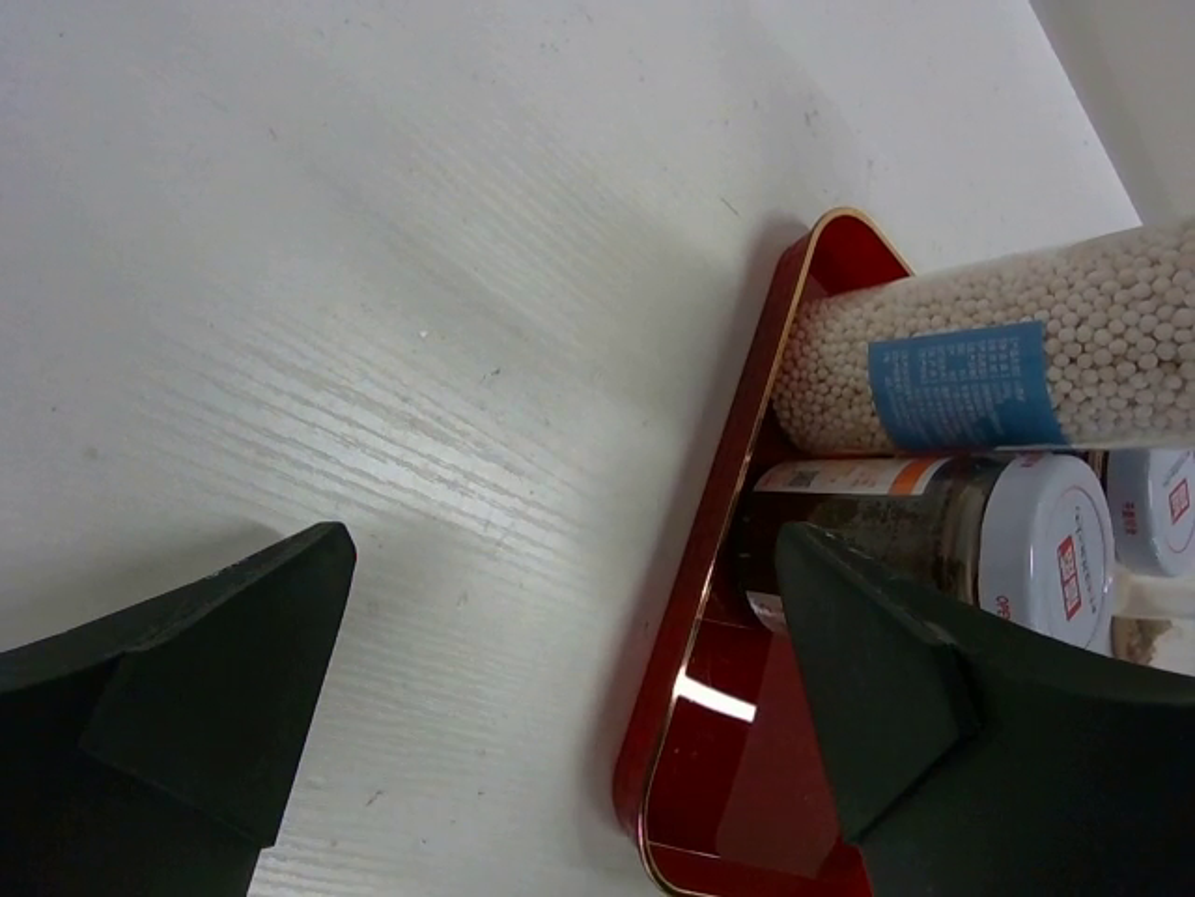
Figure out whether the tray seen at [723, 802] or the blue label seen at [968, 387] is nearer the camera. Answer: The blue label.
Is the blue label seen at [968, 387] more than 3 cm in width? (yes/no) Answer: Yes.
